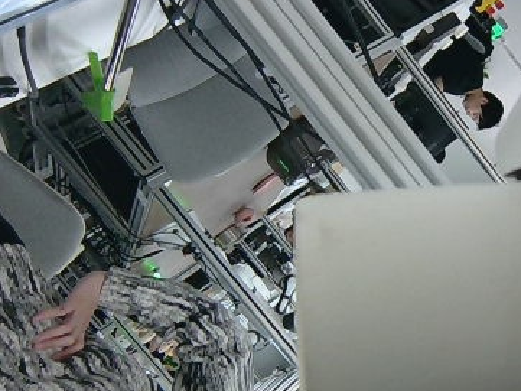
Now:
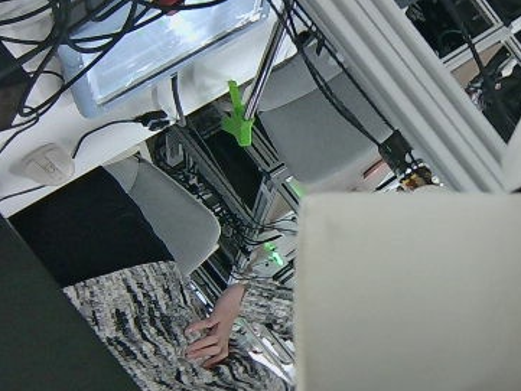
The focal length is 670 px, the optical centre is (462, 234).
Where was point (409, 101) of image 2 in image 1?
[257, 17]
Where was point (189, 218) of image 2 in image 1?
[49, 213]
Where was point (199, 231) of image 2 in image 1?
[61, 229]
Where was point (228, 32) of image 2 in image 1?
out of view
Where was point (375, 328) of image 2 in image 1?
moved
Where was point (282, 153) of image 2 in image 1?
[159, 154]
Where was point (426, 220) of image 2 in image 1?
moved
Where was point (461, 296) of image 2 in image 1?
moved
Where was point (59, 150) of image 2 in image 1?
out of view
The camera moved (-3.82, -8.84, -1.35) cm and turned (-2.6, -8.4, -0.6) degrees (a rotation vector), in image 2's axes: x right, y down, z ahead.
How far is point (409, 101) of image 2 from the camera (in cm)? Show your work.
Same point in image 1: (257, 17)
Lens distortion: small
Without the rotation = (257, 17) rotated by (2.6, 8.4, 0.6) degrees = (361, -11)
Shift in y = -11 - 101 = -112 px
Pixels from centre = -11 - 234 = -245 px
Depth = (focal length * move down - pixels from centre * move ahead) / shift = (670 * (-8.84) - (-245) * (-1.35)) / (-112) = (-5922.8 - 330.75) / (-112) = -6253.55 / (-112) = 55.8 cm
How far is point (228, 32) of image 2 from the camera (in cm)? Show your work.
Same point in image 1: out of view, so can't triangulate
Estimated depth ≈ 94.2 cm
